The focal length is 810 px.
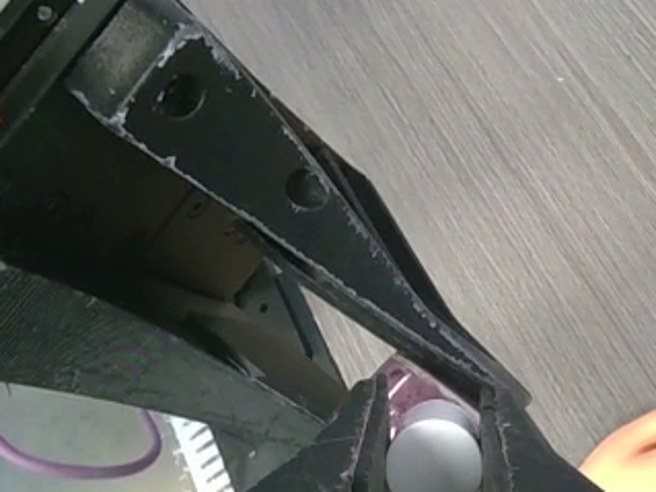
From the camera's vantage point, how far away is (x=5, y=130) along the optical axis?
0.442 ft

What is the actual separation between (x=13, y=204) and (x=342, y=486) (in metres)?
0.081

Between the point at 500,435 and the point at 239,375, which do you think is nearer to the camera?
the point at 500,435

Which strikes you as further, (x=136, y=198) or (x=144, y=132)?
(x=136, y=198)

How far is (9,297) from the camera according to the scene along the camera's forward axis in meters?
0.137

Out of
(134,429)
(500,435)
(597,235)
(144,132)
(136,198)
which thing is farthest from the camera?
(134,429)

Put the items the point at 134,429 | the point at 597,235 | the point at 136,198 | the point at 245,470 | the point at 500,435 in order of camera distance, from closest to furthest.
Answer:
the point at 500,435 → the point at 136,198 → the point at 597,235 → the point at 245,470 → the point at 134,429

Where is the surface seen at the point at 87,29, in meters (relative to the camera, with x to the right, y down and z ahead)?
(-0.036, -0.033, 0.133)

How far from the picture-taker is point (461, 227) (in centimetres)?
49.9

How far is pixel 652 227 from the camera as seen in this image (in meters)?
0.436

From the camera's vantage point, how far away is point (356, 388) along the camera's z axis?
13.5 centimetres

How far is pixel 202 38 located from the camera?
0.436 ft

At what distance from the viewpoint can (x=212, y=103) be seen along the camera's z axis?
0.462 feet

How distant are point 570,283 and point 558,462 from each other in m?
0.373

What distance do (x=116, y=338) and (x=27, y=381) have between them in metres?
0.016

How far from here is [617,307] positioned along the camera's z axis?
43.4cm

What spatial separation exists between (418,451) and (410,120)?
0.426 metres

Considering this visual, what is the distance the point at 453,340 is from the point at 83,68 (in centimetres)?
9.3

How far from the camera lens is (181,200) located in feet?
0.552

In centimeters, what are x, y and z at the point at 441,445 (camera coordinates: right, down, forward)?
(1.9, 3.3, 13.0)

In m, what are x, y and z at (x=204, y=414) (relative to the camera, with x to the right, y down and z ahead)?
(-0.025, 0.035, 0.169)

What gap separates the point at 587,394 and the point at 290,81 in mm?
313

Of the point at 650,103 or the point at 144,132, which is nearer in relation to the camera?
the point at 144,132
